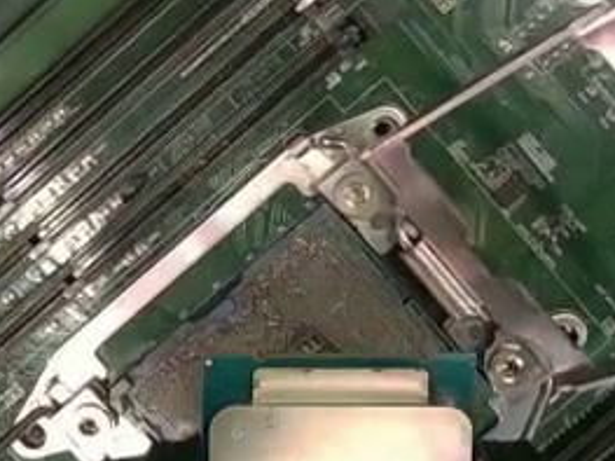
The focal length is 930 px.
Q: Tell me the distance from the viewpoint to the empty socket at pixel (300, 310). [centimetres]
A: ~19 centimetres
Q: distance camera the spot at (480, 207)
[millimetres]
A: ~190 millimetres
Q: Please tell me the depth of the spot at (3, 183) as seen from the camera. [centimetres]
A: ~18 centimetres
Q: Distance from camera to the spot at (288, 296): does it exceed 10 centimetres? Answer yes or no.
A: yes
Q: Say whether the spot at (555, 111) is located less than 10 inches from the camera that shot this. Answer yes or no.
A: yes
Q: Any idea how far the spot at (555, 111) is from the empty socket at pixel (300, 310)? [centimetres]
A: ~7 centimetres
